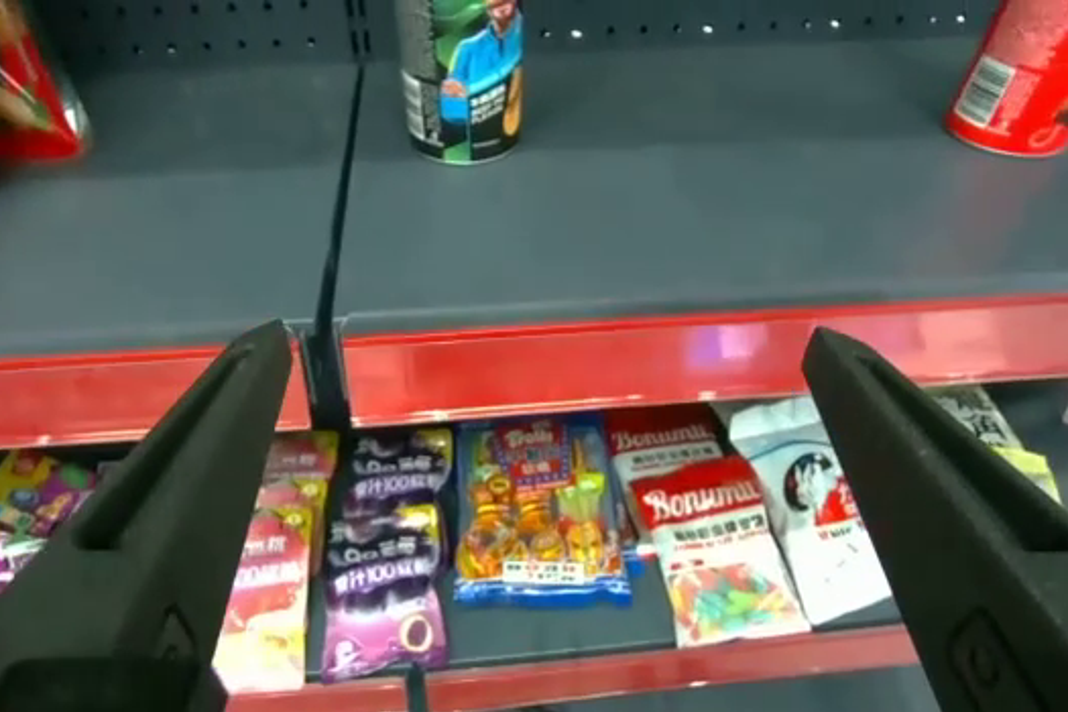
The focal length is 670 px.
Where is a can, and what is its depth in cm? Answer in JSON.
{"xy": [458, 33], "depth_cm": 33.0}
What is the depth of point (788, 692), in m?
0.946
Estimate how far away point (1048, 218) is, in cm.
33.6
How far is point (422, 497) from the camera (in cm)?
67.2
